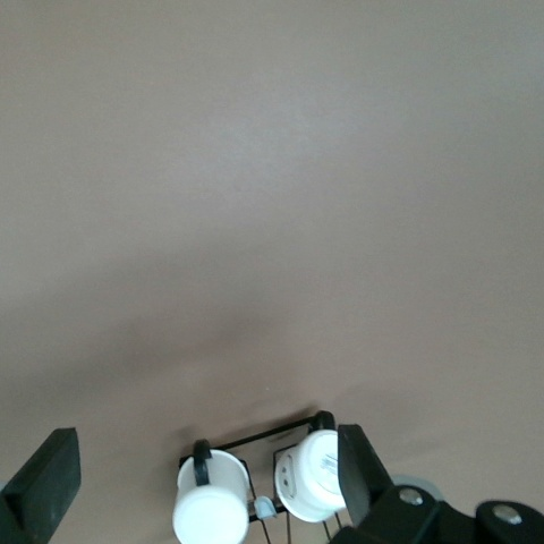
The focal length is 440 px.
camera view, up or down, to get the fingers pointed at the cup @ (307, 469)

In the picture, down.

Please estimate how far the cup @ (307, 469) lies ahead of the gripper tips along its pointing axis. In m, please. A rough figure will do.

Around 0.33m to go.

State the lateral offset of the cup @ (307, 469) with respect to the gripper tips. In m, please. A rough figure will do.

0.10m to the right, roughly.

